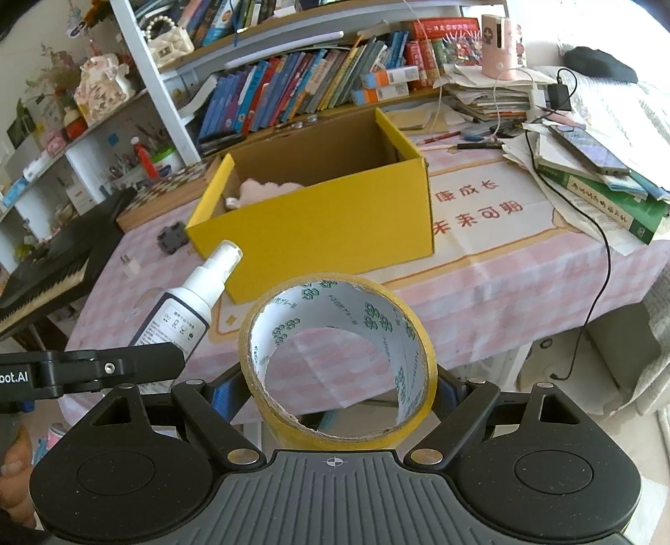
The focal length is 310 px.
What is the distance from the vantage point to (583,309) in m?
0.35

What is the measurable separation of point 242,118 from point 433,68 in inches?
21.20

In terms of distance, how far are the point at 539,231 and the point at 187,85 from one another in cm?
102.8

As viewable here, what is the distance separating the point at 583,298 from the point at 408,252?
0.27 m

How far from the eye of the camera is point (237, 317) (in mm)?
348

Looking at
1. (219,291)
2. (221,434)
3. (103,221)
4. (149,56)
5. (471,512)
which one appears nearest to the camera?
(471,512)

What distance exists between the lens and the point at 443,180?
1.428 ft

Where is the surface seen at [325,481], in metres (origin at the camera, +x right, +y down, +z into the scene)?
(-0.002, 0.034, 0.048)

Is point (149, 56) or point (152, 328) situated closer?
point (152, 328)

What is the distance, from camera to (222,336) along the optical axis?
33.4cm

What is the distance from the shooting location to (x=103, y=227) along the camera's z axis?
25.79 inches

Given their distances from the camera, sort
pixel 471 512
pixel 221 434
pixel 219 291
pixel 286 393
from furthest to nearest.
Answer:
pixel 286 393 → pixel 219 291 → pixel 221 434 → pixel 471 512

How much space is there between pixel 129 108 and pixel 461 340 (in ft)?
3.97

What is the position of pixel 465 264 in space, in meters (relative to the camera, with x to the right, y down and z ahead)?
(0.137, -0.027, 0.314)

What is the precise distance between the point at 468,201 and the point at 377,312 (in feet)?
1.06

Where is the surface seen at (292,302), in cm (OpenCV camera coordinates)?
(-2.0, 0.6, 13.5)

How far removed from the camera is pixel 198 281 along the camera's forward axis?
164 mm

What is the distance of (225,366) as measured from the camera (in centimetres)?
33.0

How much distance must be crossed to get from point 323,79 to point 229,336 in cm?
70.9

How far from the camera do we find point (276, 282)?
33.9 cm

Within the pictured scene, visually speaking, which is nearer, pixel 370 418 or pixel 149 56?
pixel 149 56

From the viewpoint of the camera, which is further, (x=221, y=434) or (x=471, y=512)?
(x=221, y=434)

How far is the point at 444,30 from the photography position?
1.990ft
